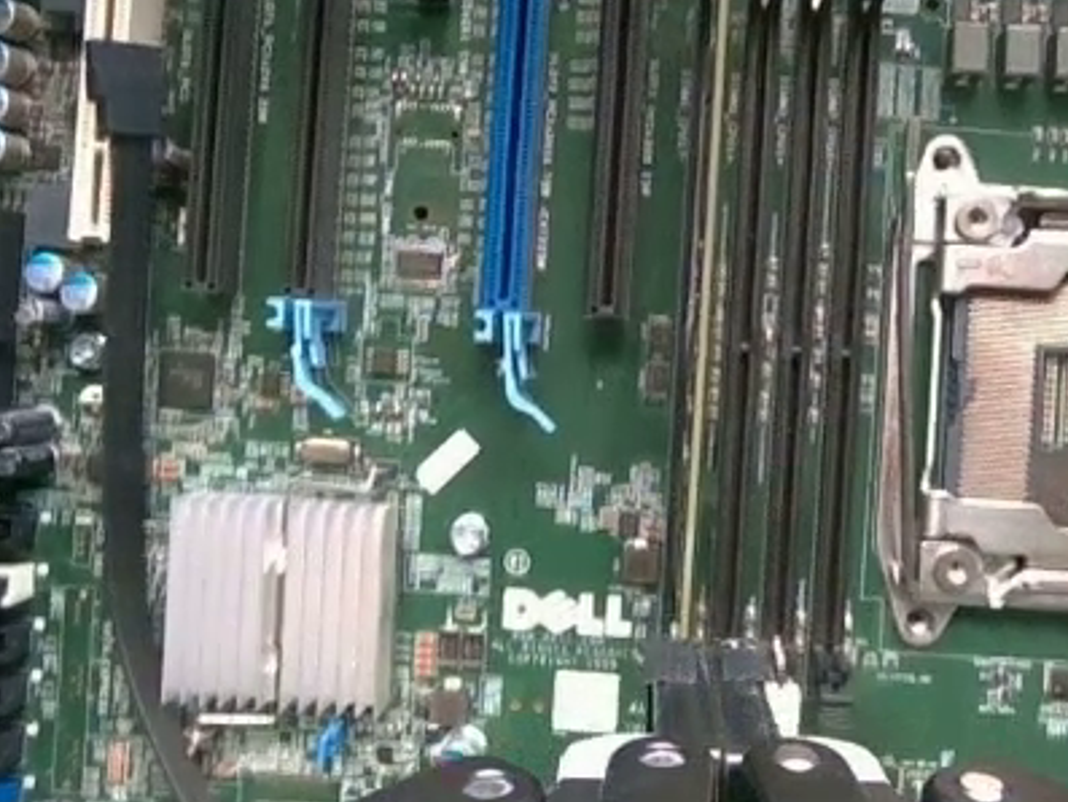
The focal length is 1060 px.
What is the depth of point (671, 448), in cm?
21.6
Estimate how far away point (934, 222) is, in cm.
21.5
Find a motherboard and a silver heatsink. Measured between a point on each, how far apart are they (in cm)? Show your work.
Motherboard: at (800, 200), depth ≈ 21.6 cm
Silver heatsink: at (278, 617), depth ≈ 21.1 cm
Gap across the image ≈ 13.4 cm
Depth gap = 21.6 - 21.1 = 0.5 cm
Distance = sqrt(gap across the image^2 + depth gap^2) = sqrt(13.4^2 + 0.5^2) = 13.4 cm
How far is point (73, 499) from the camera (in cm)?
22.2
